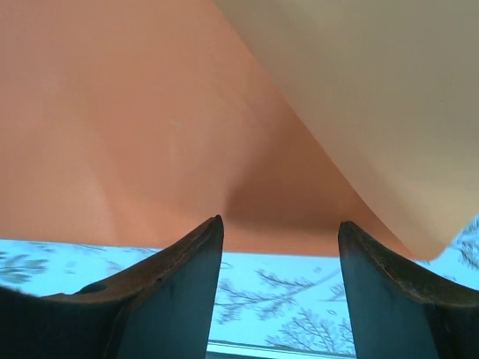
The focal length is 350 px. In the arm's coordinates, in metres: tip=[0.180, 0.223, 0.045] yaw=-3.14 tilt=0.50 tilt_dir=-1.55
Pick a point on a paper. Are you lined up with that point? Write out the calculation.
Paper: pixel (133, 131)
Where the gripper would land: (281, 192)
Offset right in the image ≈ -0.074 m
Offset up in the image ≈ 0.032 m
Image right, in the arm's axes = (cos(yaw), sin(yaw)) = (cos(-3.14), sin(-3.14)) = (-1.000, -0.002)
Image up, in the arm's axes = (-sin(yaw), cos(yaw)) = (0.002, -1.000)
Move = offset right × image right + offset up × image up = -0.074 × (-1.000, -0.002) + 0.032 × (0.002, -1.000) = (0.074, -0.032) m
New position = tip + move = (0.180, 0.223) + (0.074, -0.032) = (0.254, 0.191) m
Length of the move = √(0.074² + (-0.032)²) = 0.081 m
Lined up (within 0.02 m)? 0.081 ≥ 0.02, so no
